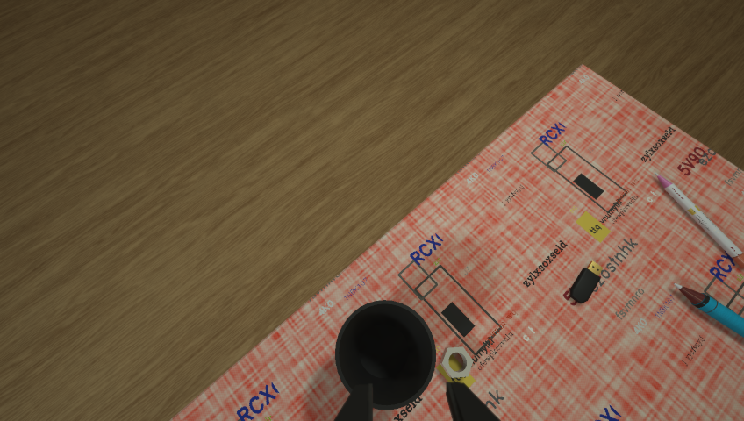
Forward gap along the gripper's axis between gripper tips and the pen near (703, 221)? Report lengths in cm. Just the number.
26.2
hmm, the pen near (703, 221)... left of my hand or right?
right
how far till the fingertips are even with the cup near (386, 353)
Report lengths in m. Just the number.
0.189
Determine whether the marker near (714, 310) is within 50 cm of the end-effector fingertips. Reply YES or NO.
YES
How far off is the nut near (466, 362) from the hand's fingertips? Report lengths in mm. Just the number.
238
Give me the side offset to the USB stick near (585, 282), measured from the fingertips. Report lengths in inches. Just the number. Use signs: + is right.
8.2
